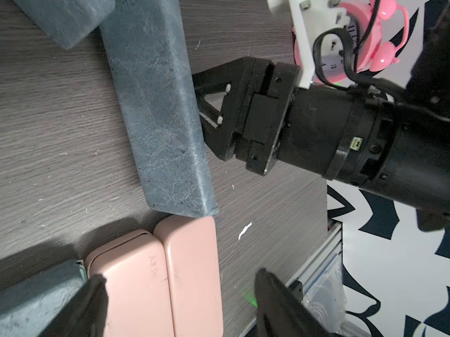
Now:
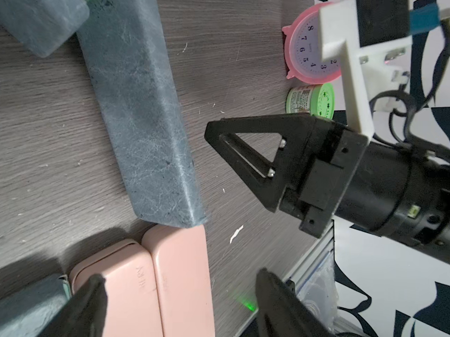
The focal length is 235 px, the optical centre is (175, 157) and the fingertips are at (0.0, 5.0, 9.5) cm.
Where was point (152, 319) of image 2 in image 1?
[163, 309]
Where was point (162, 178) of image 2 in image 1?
[176, 167]
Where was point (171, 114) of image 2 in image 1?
[188, 104]
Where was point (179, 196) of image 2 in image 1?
[193, 184]
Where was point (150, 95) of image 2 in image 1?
[169, 85]
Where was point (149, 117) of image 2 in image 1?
[167, 106]
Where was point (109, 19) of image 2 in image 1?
[132, 12]
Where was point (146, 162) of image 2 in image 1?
[161, 151]
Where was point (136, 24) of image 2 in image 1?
[158, 16]
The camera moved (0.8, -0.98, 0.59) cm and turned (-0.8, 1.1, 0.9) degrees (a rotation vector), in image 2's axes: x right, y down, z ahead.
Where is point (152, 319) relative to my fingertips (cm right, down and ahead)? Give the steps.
In image 1: (163, 309)
Lens distortion: small
With the camera's turn undone = (163, 309) rotated by (0.8, -1.1, -0.9) degrees = (161, 305)
Disparity in y = 305 - 319 = -14 px
Pixels from centre = 305 - 157 = 148 px
Depth = (focal length * move down - pixels from centre * move ahead) / disparity = (235 * (-0.98) - 148 * 0.59) / (-14) = (-230.3 - 87.32) / (-14) = -317.62 / (-14) = 22.7 cm
Right of the camera: about -2.2 cm
Down from the camera: about 14.8 cm
From the fingertips = (right, down, depth) - fingertips = (-2.2, 14.8, 22.7) - (0.0, 5.0, 9.5) = (-2.2, 9.8, 13.2) cm
Between the fingers? no
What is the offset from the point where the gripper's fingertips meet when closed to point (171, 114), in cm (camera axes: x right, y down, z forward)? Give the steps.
In image 1: (188, 104)
Lens distortion: small, but non-square pixels can throw off triangulation
Depth: about 15.7 cm
Right of the camera: about -0.3 cm
Down from the camera: about -2.7 cm
From the fingertips = (right, down, depth) - fingertips = (-0.3, -2.7, 15.7) - (0.0, 5.0, 9.5) = (-0.3, -7.7, 6.2) cm
Between the fingers? no
